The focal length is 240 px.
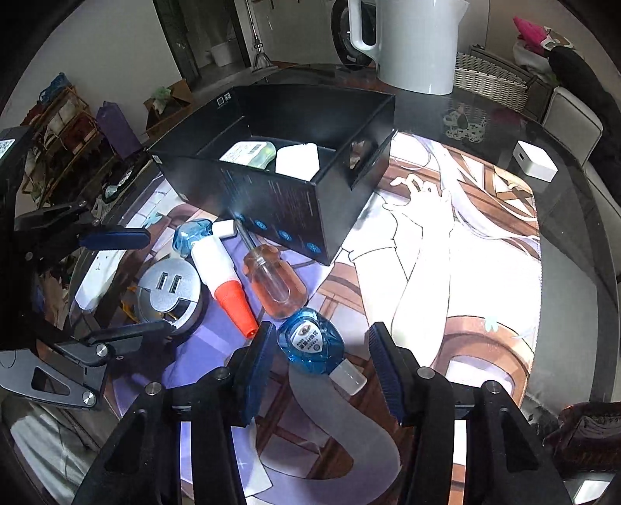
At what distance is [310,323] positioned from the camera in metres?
0.124

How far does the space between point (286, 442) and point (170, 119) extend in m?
1.533

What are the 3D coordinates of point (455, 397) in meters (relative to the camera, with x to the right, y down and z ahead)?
(0.047, 0.045, 0.065)

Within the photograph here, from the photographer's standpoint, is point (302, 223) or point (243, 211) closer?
point (302, 223)

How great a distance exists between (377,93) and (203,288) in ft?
0.642

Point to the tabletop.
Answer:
[485, 272]

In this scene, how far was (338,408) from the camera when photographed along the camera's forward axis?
11.9 centimetres

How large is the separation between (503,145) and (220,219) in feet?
1.170

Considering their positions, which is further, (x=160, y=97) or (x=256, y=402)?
(x=160, y=97)

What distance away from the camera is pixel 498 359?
4.55 inches

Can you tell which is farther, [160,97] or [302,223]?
[160,97]

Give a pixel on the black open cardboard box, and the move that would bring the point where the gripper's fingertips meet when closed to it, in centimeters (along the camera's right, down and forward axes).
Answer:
[280, 187], offset (-2.1, -7.5, -2.2)

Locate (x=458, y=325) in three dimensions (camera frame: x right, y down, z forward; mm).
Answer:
(87, 36, 131)

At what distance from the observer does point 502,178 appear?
18.4cm

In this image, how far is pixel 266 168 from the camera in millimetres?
209

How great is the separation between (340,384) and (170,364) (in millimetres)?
123

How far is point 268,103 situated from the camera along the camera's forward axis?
19.2cm

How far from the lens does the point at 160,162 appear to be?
0.501ft

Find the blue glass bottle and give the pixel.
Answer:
(313, 342)

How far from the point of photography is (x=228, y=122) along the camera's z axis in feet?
0.685
